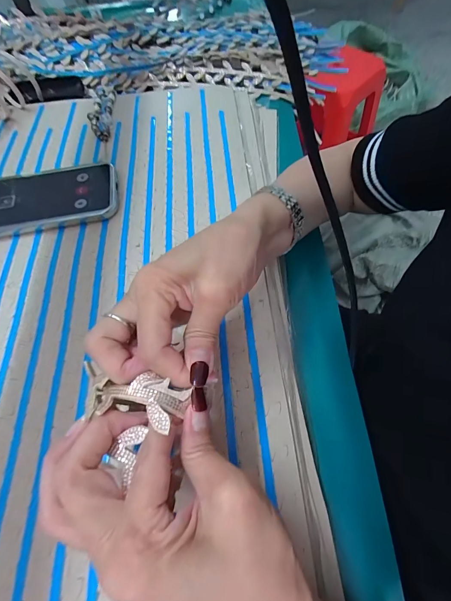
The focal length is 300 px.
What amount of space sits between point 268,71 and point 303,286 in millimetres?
383

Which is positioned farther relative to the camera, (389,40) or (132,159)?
(389,40)

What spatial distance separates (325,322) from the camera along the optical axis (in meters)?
0.293

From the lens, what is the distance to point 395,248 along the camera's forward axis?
37.19 inches

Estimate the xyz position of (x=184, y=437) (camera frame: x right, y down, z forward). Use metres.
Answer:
(-0.021, 0.072, 0.161)

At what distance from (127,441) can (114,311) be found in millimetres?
72

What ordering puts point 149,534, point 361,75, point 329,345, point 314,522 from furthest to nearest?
point 361,75 → point 329,345 → point 314,522 → point 149,534

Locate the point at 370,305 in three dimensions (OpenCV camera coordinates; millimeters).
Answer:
(521, 18, 1059)

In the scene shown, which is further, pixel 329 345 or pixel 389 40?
pixel 389 40

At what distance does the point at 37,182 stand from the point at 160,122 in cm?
17.5

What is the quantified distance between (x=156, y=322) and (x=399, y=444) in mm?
318

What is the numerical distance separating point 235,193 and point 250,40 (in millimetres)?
350

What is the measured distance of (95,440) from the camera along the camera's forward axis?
14.9cm

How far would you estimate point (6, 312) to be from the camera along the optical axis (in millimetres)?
289

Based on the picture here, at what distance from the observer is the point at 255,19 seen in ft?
1.772

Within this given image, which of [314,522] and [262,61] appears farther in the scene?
[262,61]

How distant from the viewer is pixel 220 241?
0.183 meters

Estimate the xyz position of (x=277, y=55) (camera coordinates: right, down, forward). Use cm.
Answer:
(8.5, -39.5, 47.8)

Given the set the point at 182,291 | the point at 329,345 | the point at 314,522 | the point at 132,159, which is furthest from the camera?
the point at 132,159

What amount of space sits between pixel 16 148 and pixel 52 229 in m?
0.168

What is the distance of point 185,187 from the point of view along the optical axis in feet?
1.134

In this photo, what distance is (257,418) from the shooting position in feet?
0.753

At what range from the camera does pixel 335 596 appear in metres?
0.186
